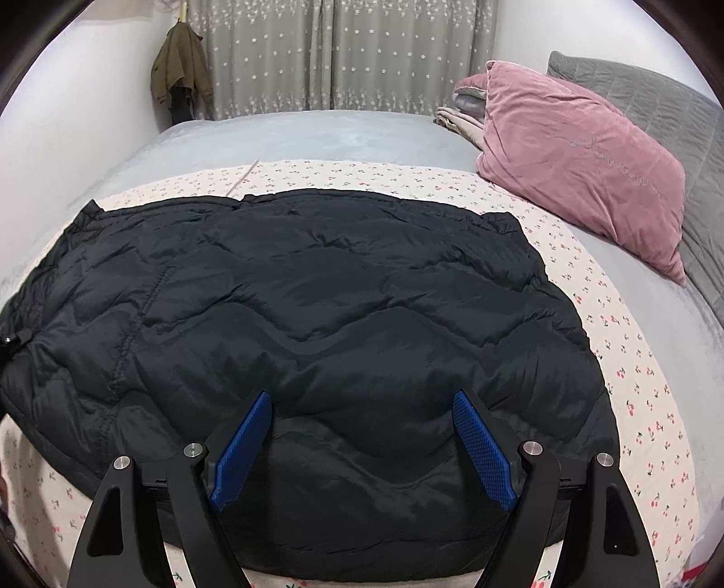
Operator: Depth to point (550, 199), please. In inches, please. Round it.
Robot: 16 inches
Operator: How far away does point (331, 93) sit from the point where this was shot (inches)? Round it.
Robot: 66 inches
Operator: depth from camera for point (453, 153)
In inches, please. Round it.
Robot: 25 inches
